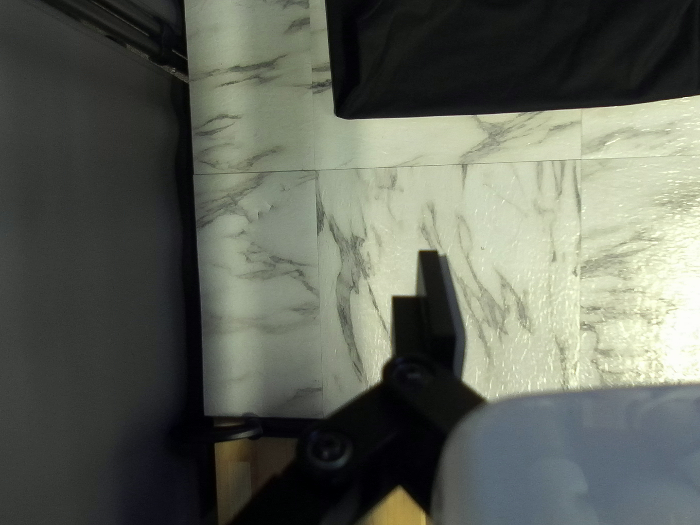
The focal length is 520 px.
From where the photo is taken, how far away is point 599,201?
58.2 cm

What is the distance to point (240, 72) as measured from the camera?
65.0 centimetres

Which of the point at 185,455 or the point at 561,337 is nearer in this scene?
the point at 561,337

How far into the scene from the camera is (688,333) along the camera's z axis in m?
0.572

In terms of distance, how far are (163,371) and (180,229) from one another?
0.177 m

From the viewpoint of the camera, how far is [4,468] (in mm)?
431

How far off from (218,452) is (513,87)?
58.1 cm

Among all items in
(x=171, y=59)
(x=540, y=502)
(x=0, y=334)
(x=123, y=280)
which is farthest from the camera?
(x=171, y=59)

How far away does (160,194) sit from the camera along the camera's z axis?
64.0cm

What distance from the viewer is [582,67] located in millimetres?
572

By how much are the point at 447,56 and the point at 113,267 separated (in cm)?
43.4

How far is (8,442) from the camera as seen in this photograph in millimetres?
435

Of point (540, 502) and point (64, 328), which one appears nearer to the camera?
point (540, 502)

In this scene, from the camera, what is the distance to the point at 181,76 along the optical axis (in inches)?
26.19

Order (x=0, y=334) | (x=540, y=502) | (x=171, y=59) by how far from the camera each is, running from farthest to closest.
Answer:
(x=171, y=59)
(x=0, y=334)
(x=540, y=502)

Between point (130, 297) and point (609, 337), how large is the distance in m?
0.540

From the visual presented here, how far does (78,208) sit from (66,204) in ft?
0.056

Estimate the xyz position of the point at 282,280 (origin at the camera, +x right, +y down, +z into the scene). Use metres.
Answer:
(-0.084, 0.023, 0.657)

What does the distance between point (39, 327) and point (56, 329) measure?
0.021 meters

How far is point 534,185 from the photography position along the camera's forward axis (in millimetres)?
595

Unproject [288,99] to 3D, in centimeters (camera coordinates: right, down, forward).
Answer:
(-7.3, -19.6, 64.2)

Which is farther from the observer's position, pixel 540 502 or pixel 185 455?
pixel 185 455

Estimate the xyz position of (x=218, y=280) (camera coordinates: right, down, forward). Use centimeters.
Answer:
(-16.5, 2.3, 67.2)
